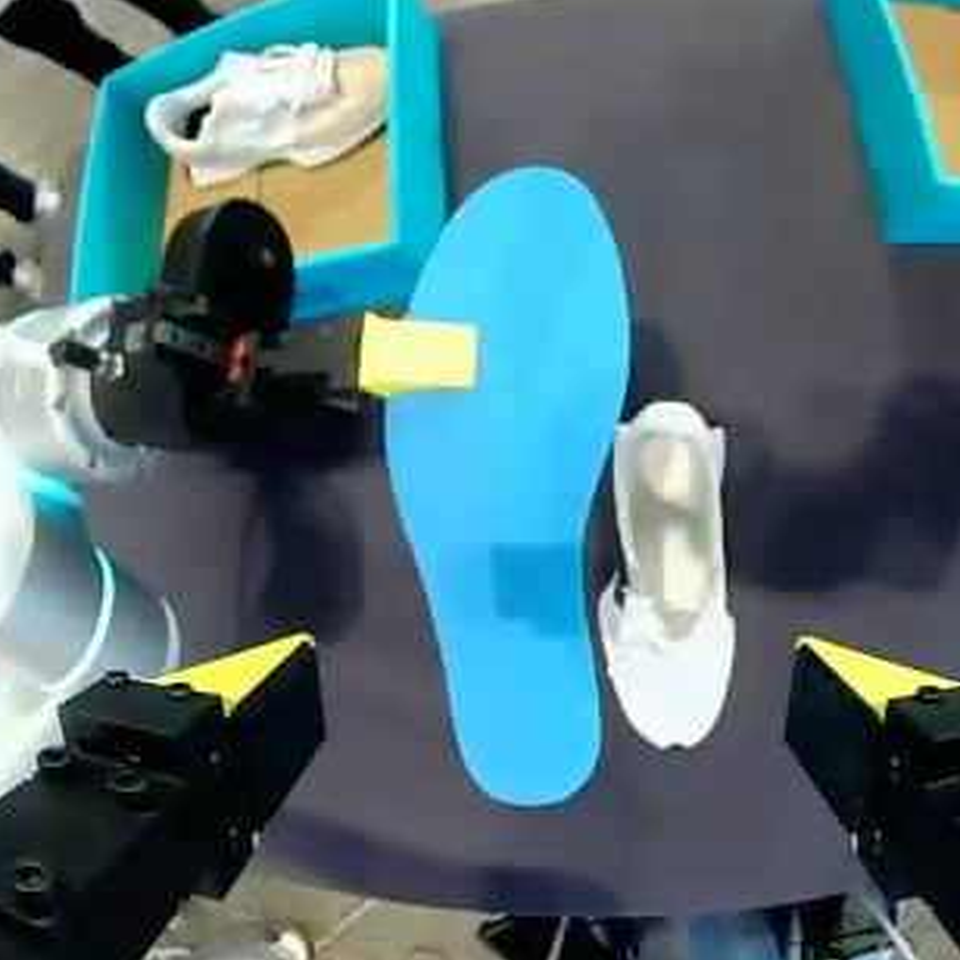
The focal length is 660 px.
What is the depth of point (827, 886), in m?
0.502
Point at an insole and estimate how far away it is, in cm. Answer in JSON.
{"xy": [497, 462], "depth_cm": 23.0}
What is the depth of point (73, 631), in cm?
27.4
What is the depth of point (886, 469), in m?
0.531
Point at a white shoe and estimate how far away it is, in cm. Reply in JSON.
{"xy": [662, 618], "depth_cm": 45.1}
